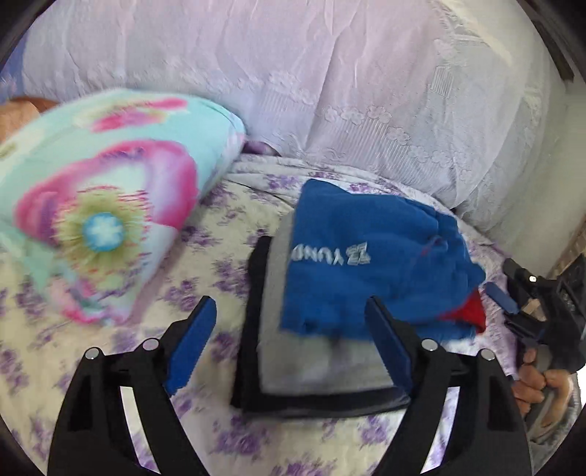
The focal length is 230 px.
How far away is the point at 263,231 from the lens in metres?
0.369

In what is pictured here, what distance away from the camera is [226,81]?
14.19 inches

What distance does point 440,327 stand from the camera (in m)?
0.168

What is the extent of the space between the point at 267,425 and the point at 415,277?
200mm

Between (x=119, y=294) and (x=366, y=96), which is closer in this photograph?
(x=119, y=294)

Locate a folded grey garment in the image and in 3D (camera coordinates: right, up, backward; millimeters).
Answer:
(322, 361), at (24, -87, -146)

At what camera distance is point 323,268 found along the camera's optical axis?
0.175m

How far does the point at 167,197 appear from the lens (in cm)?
20.7

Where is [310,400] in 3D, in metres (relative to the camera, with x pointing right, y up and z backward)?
(0.018, -0.138, -0.159)

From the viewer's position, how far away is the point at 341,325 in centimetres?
14.9

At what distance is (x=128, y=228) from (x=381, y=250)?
21.8 cm

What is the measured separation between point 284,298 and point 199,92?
1.474 feet

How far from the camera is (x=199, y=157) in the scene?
27.3 centimetres

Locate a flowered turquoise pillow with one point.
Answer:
(95,216)

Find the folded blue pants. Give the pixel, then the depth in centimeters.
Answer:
(370, 271), 17.2 centimeters

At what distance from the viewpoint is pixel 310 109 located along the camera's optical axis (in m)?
0.415

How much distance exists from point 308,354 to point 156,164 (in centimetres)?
23.8

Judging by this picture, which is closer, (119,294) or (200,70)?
(119,294)

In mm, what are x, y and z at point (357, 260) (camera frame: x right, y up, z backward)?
(56, -16, -180)

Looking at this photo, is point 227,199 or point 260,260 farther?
point 227,199
